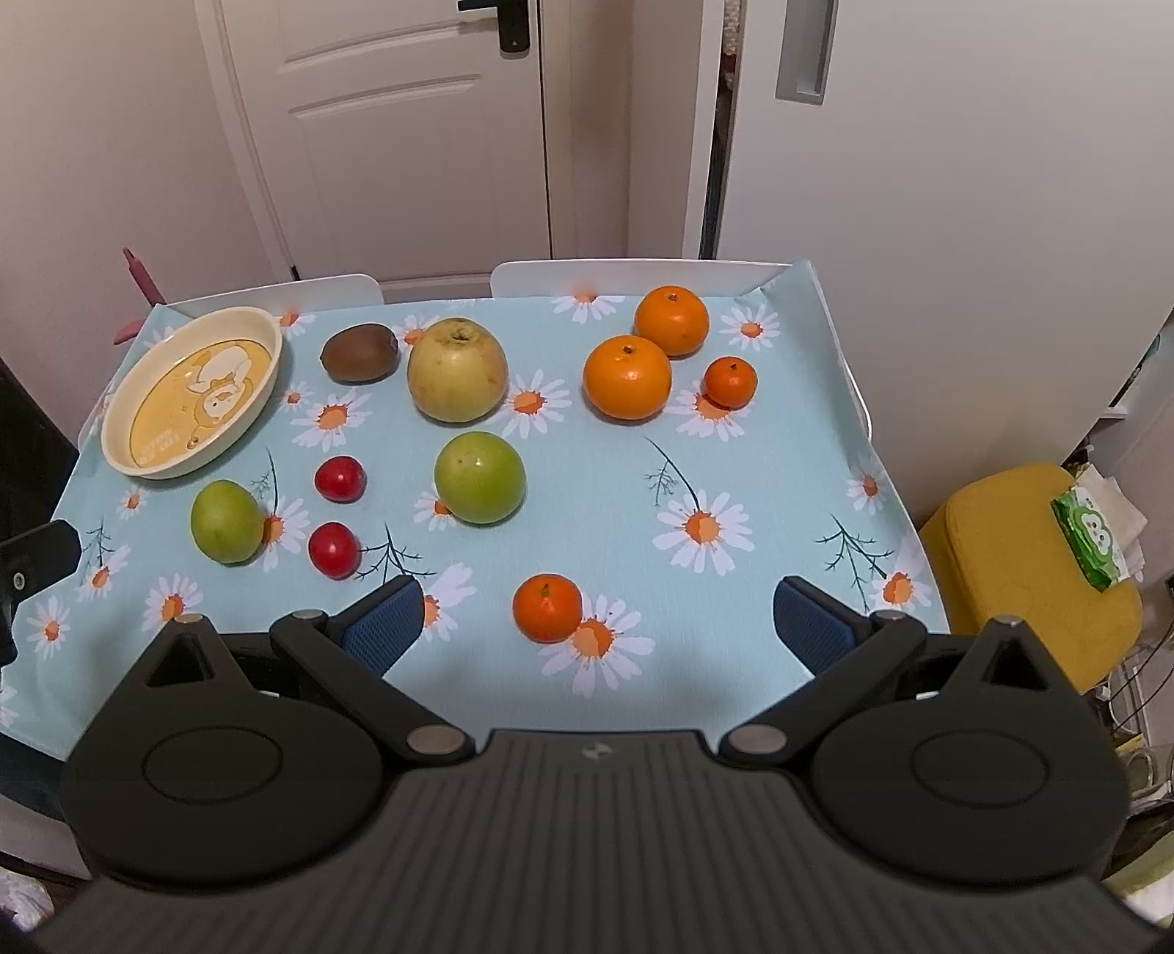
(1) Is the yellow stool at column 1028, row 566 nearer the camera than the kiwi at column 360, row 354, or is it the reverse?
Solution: The kiwi is closer to the camera.
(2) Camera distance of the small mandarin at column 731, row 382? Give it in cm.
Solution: Approximately 37.7 centimetres.
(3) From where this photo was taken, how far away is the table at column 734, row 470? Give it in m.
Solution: Close to 0.358 metres.
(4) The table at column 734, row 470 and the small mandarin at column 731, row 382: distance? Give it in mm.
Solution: The distance is about 64 millimetres.
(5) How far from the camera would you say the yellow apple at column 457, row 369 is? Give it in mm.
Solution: Estimated at 347 millimetres.
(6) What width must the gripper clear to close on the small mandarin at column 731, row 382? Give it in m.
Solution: It's about 0.038 metres across.
